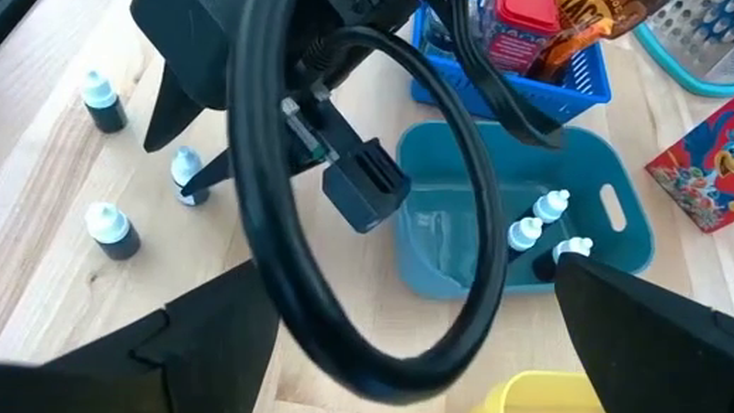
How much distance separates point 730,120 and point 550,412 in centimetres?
23.9

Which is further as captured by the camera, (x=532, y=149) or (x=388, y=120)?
(x=388, y=120)

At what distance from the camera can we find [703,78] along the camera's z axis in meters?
0.436

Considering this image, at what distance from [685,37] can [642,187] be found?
18.3 cm

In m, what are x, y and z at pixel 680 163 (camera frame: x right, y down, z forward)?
(0.250, -0.034, 0.354)

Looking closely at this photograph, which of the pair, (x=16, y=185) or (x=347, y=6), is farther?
(x=16, y=185)

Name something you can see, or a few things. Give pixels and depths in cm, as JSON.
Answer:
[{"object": "grey-blue tray", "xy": [458, 211], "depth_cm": 32.2}, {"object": "red tin", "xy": [519, 6], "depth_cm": 30.7}, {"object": "blue basket", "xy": [576, 72], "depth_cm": 36.1}]

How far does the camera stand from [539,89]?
32.1cm

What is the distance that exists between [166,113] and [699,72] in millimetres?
483

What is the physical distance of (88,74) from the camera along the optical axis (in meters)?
0.268

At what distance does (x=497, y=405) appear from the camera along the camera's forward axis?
0.206 metres

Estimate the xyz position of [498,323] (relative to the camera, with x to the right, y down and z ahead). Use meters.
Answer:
(0.084, 0.074, 0.291)

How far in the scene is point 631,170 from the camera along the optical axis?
378 mm

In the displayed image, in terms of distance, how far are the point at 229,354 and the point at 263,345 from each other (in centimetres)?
1.6

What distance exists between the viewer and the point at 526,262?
1.024 ft

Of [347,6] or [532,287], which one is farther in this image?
[532,287]

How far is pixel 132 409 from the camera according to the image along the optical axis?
54 mm

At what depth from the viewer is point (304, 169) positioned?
0.220m
